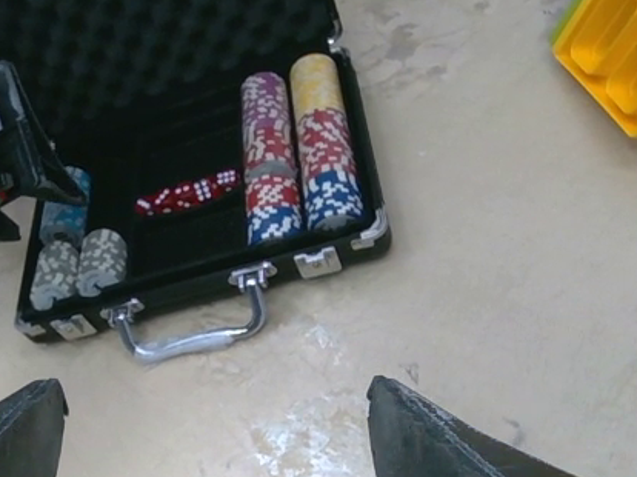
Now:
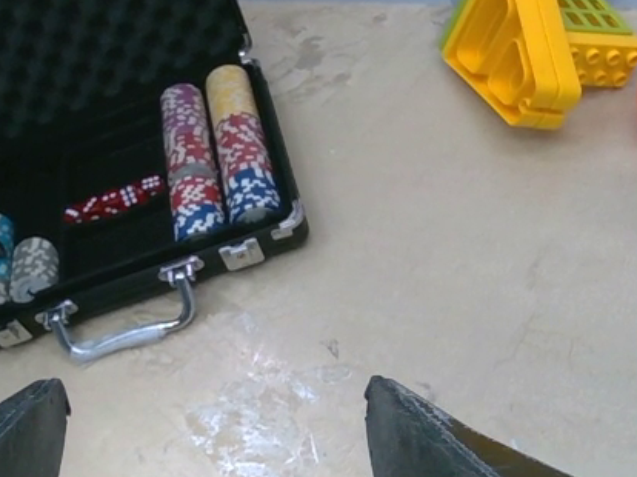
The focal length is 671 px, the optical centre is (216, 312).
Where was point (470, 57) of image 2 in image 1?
[585, 55]
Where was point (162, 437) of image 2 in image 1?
[225, 452]
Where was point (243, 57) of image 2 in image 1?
[332, 45]
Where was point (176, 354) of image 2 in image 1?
[243, 364]
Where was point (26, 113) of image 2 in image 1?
[101, 98]
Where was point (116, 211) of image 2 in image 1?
[188, 205]
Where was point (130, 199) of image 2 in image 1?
[203, 193]
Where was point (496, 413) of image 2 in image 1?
[593, 461]
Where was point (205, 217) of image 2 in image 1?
[281, 221]
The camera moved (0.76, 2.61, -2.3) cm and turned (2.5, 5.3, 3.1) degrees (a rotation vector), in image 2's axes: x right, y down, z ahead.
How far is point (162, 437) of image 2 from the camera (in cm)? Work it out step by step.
In image 1: (225, 452)
Lens distortion: small
Corrected for the turn = (225, 452) rotated by (-2.5, -5.3, -3.1) degrees = (171, 484)
Disparity in y = 484 - 437 = 47 px
Pixels from centre = 484 - 312 = 172 px
Depth = (focal length * move down - pixels from centre * move ahead) / disparity = (671 * 2.61 - 172 * (-2.3)) / 47 = (1751.31 - (-395.6)) / 47 = 2146.91 / 47 = 45.7 cm
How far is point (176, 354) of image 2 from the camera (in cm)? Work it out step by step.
In image 1: (243, 364)
Lens distortion: small
Corrected for the turn = (243, 364) rotated by (-2.5, -5.3, -3.1) degrees = (184, 394)
Disparity in y = 394 - 354 = 40 px
Pixels from centre = 394 - 312 = 82 px
Depth = (focal length * move down - pixels from centre * move ahead) / disparity = (671 * 2.61 - 82 * (-2.3)) / 40 = (1751.31 - (-188.6)) / 40 = 1939.91 / 40 = 48.5 cm
